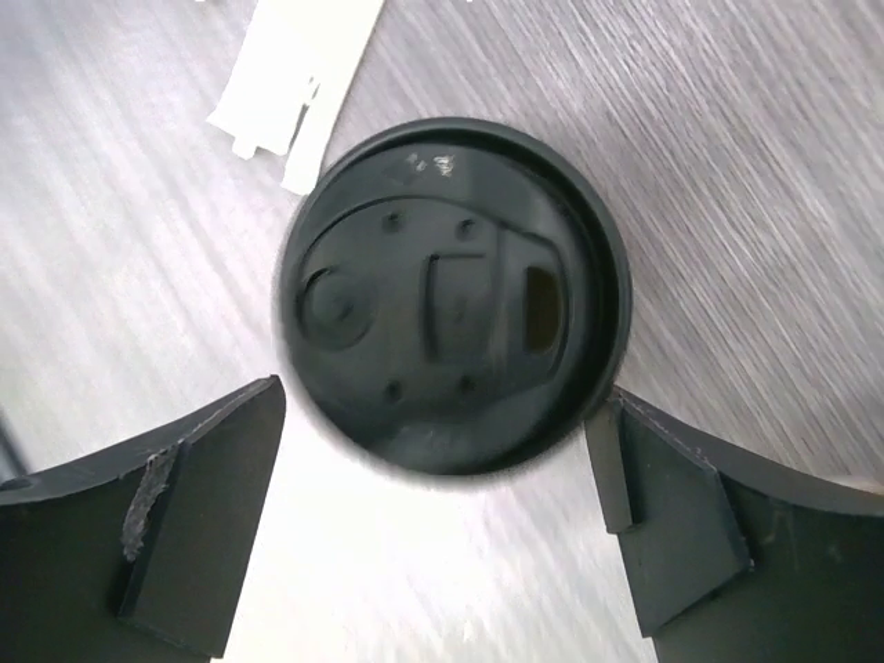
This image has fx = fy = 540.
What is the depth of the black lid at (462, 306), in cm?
12.2
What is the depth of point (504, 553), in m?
0.230
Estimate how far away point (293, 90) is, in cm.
22.8
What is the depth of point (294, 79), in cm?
22.7
